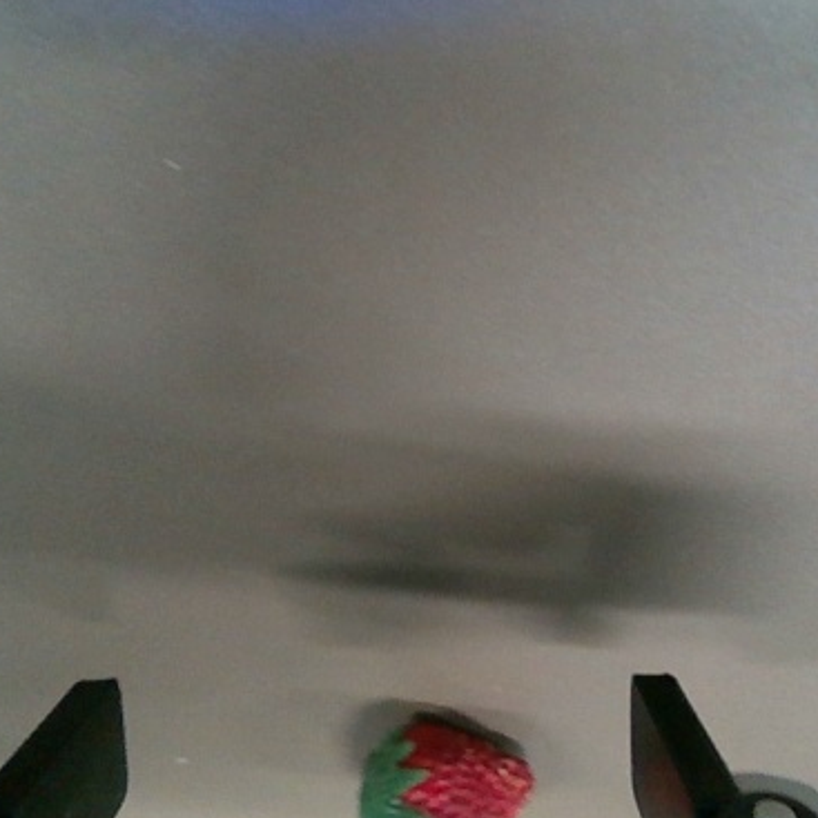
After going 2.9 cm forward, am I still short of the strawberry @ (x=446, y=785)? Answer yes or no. no
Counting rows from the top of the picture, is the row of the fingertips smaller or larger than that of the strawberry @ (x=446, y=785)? smaller
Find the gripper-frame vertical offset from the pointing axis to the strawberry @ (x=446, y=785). 2.8 cm down
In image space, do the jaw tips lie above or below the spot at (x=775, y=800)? above
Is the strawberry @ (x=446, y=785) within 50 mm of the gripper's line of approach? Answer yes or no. yes
